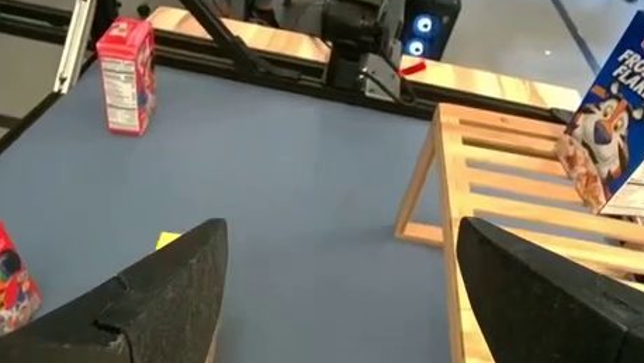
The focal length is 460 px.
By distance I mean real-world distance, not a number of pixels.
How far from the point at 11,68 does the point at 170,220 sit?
81.02 inches

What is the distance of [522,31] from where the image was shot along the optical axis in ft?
9.932

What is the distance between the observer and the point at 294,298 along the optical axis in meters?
0.440

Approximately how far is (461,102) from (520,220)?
43.1cm

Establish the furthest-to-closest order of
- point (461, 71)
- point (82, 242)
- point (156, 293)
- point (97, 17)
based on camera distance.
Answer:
point (461, 71) > point (97, 17) > point (82, 242) > point (156, 293)

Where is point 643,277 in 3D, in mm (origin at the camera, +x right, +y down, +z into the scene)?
(217, 65, 315)

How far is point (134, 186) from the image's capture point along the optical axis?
1.669 ft

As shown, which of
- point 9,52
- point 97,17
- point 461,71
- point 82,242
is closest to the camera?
point 82,242

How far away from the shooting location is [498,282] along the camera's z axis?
9.1 cm

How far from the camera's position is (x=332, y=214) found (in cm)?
52.3

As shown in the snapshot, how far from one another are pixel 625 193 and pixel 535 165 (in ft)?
0.214

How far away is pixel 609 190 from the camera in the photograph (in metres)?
0.312

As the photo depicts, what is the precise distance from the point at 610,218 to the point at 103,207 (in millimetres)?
463

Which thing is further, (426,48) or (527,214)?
(426,48)

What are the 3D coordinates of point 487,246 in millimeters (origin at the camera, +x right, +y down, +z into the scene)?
(34, 13, 95)

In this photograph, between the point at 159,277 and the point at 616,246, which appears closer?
the point at 159,277

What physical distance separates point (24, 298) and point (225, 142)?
0.931 ft

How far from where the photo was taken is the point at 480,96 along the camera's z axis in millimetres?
726

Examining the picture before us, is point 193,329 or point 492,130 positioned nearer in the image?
point 193,329

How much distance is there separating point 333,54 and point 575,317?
1.996ft

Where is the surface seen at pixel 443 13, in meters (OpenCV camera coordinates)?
(0.534, -0.740, 2.001)

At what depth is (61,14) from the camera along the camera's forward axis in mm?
713

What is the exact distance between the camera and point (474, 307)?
10.2cm
